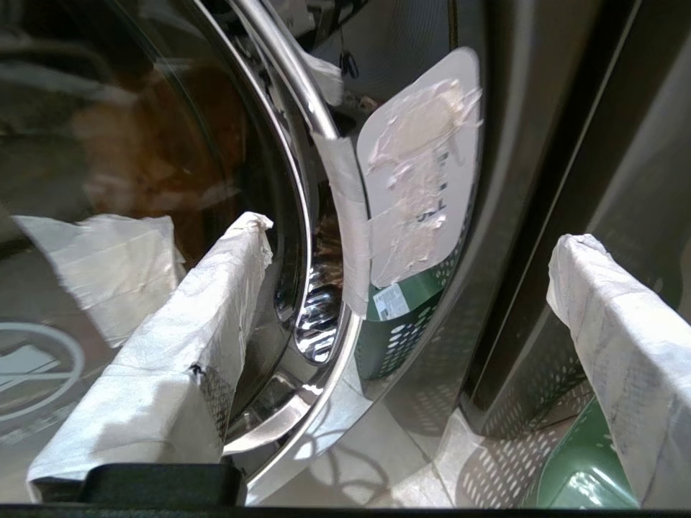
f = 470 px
So how far away from us is the spot at pixel x=565, y=187 in this picture, in cm? Round it. 25cm
Is the spot at pixel x=604, y=152 in front of the spot at pixel x=472, y=454, as seen from the camera? Return a boolean. True
How far apart, point to point, are the spot at pixel x=570, y=444 and the spot at pixel x=604, y=152, in cm? Round it. 50cm
Tell me which of the spot at pixel x=570, y=444 and the spot at pixel x=628, y=198 sits nearer to the lens. The spot at pixel x=628, y=198
What's the camera's distance to the spot at pixel x=522, y=290, in cm? Round it. 32cm
What distance separates the spot at pixel x=436, y=352 from the camera, in cm? Round it. 35cm
Distance from the spot at pixel x=522, y=290 to the spot at pixel x=472, y=454, in cm? Round it. 38cm
How far is the spot at pixel x=628, y=198 from the spot at pixel x=436, y=352, in cm? Round it. 17cm
